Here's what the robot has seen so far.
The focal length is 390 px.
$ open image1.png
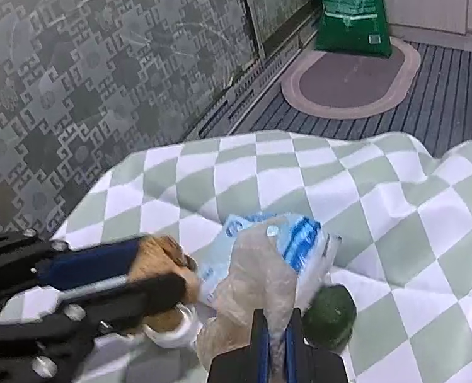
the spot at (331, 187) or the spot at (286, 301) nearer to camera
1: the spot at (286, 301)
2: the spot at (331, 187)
1: the spot at (286, 301)
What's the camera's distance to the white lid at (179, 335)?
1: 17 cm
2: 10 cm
1: 17 cm
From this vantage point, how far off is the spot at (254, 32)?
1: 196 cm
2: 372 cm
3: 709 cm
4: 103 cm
4: 103 cm
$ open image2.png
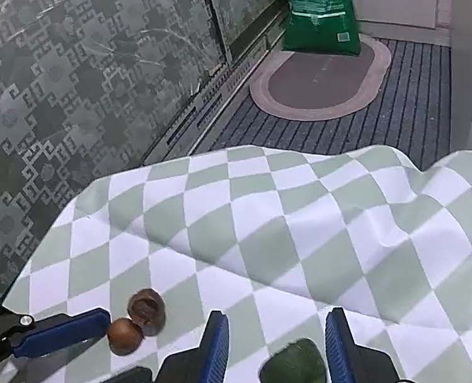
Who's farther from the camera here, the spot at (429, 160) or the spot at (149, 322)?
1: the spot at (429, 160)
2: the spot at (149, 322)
1: the spot at (429, 160)
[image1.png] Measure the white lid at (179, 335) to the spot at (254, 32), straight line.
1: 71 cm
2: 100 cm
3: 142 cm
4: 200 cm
2: 100 cm
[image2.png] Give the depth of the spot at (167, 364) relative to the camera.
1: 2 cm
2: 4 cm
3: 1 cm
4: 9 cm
4: 9 cm
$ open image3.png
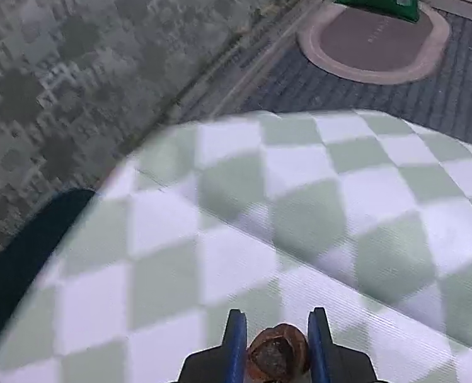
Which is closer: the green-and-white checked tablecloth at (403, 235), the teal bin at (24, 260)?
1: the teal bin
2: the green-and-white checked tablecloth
2: the green-and-white checked tablecloth
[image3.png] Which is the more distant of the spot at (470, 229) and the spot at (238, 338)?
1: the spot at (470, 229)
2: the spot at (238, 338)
1: the spot at (470, 229)
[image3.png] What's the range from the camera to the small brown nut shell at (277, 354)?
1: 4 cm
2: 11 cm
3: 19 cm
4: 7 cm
2: 11 cm
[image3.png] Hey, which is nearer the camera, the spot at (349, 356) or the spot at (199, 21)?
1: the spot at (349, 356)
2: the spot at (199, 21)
1: the spot at (349, 356)
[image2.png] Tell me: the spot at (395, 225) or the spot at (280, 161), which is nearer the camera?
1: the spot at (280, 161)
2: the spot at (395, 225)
2: the spot at (395, 225)
